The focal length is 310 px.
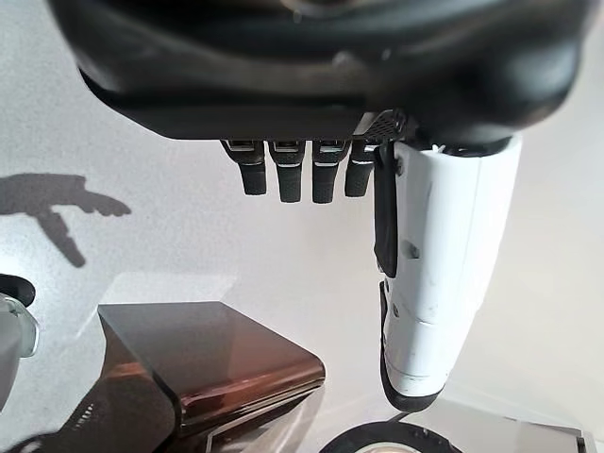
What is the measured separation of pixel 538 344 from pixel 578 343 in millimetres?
145

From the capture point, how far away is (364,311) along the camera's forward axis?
1.283 meters

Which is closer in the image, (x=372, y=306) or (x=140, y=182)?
(x=140, y=182)

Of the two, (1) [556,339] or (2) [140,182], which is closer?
(2) [140,182]

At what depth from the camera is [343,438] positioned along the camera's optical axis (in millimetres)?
702

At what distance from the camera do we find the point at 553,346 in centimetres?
129.8

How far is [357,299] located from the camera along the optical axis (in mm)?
1244

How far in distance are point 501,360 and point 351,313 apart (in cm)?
83.8

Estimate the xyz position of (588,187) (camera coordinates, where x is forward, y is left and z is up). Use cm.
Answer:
(119.5, -111.2, 14.0)

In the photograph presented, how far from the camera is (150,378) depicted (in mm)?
385

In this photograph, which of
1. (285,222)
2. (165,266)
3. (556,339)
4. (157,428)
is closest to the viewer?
(157,428)

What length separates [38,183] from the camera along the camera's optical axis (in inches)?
21.07

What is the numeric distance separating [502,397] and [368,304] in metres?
0.837

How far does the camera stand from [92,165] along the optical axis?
0.596 metres

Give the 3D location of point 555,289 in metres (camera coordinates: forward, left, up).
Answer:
(1.287, -1.053, -0.286)

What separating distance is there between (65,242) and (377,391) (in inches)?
50.09

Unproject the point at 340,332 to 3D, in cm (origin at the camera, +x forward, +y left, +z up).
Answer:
(114.5, -11.7, -41.8)

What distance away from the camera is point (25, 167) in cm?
52.4

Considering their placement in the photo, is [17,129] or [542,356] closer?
[17,129]

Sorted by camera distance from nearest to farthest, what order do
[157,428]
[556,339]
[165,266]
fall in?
[157,428], [165,266], [556,339]

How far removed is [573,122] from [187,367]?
1598 millimetres

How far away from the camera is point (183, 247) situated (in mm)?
723

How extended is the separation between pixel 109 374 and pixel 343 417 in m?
0.861
